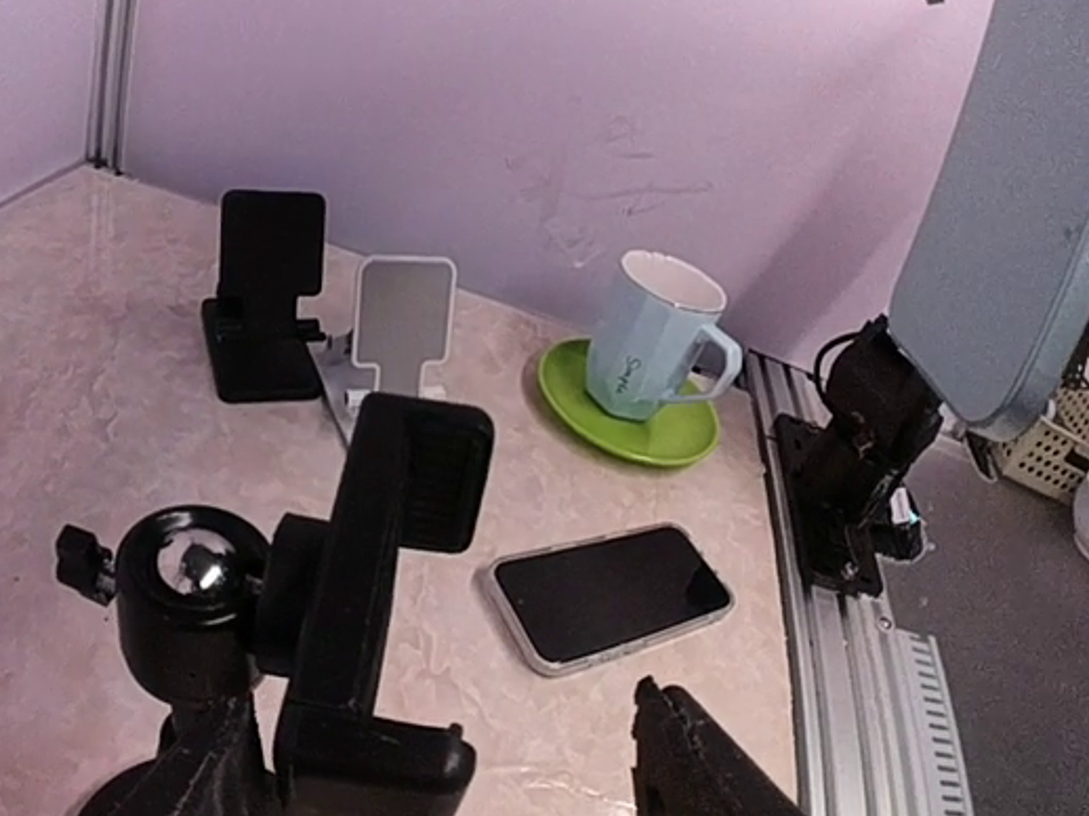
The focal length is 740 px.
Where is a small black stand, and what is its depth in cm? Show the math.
Position in the image: (274, 232)
Endpoints: (260, 401), (265, 193)
Apparent size = sqrt((265 - 260)^2 + (401 - 193)^2) = 208 px
Physical size: about 13.4 cm
Distance = focal length * physical size / apparent size = 740 * 13.4 / 208 = 47.7 cm
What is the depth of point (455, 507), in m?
0.14
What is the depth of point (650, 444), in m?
0.53
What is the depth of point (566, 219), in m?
0.70
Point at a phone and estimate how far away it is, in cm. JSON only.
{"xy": [581, 604], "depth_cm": 38.9}
